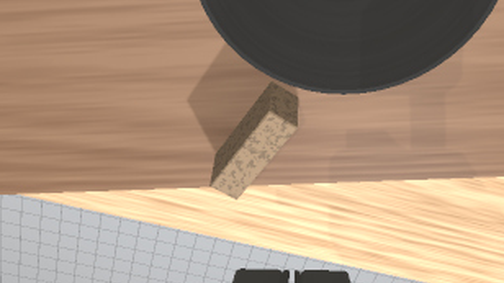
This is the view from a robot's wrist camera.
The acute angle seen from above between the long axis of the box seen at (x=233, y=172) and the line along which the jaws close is 56 degrees.
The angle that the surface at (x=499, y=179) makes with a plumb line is 89 degrees.
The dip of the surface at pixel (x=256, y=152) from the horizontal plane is 0 degrees.
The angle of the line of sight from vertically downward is 35 degrees.
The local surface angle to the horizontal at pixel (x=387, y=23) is 55 degrees.
